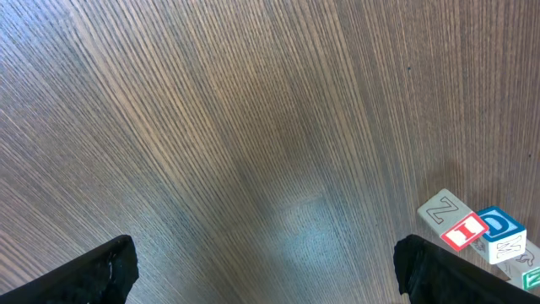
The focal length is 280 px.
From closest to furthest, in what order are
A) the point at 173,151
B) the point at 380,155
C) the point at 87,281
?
the point at 87,281, the point at 173,151, the point at 380,155

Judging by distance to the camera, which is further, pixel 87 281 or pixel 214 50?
pixel 214 50

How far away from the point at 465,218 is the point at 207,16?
0.22 metres

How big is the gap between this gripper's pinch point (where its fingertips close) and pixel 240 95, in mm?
100

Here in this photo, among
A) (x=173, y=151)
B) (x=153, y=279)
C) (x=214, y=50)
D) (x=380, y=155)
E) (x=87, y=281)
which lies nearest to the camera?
(x=87, y=281)

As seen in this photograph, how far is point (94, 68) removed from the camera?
5.87 inches

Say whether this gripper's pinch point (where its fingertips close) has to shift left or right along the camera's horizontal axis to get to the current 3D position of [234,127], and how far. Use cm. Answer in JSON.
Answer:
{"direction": "left", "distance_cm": 2.2}

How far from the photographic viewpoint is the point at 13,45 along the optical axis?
13.9 cm

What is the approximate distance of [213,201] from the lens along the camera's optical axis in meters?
0.20

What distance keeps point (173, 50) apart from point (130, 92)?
0.04 metres

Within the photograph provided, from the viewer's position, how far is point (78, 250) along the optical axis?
20.3 cm

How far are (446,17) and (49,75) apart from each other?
22.9 centimetres

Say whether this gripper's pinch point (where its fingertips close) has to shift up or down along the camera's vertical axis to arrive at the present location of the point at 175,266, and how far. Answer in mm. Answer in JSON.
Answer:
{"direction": "down", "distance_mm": 59}

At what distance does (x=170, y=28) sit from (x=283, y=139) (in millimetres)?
92

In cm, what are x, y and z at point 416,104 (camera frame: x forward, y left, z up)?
(18.4, -9.8, 3.3)

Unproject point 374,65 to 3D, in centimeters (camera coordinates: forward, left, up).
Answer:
(16.9, -6.3, 5.4)

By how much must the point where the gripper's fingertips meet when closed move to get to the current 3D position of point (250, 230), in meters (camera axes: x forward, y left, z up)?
(0.120, 0.016, -0.027)

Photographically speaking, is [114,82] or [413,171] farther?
[413,171]

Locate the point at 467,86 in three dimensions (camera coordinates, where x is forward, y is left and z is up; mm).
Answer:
(183, -132, 45)

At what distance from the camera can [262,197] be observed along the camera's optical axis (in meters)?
0.20

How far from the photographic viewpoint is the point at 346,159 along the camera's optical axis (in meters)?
0.20

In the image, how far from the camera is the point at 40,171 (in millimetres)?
171

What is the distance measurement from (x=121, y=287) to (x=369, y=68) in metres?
0.17

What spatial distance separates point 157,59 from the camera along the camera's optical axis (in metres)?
0.15

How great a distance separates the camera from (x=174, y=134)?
17.2 centimetres

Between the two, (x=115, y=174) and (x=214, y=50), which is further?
(x=115, y=174)

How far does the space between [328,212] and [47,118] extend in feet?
0.65
